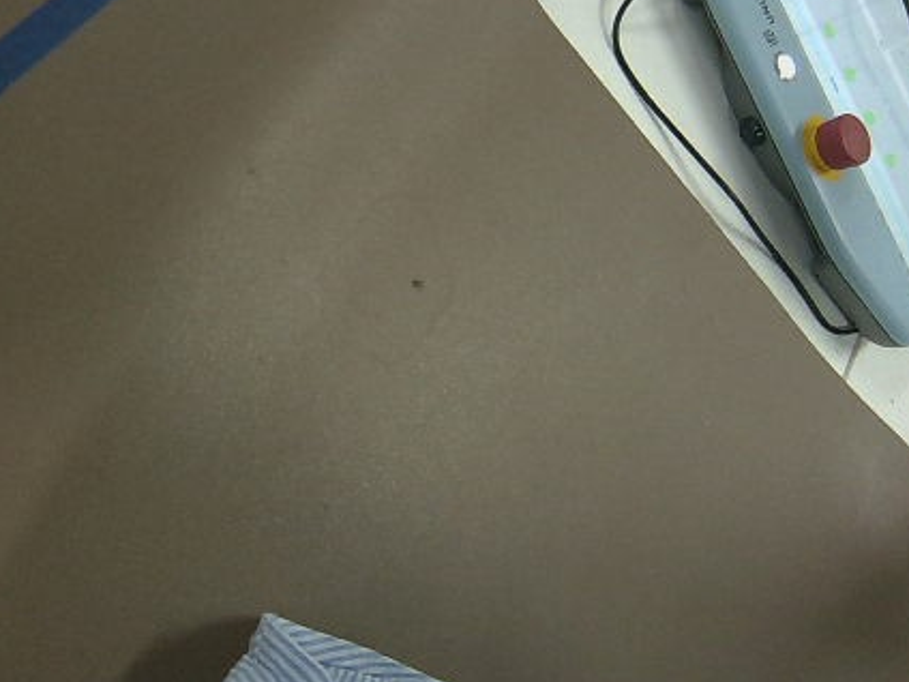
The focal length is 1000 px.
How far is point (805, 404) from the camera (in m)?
0.374
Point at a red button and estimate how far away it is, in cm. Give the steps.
Position in the image: (841, 140)
Edges: (817, 151), (870, 133)
Span in pixels = √((870 − 817)² + (151 − 133)²) = 56 px
Physical span ≈ 3.0 cm
Distance = focal length × physical span ÷ span in pixels = 1000 × 3.0 ÷ 56 = 53.6 cm
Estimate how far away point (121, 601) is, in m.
0.228
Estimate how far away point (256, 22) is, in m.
0.281
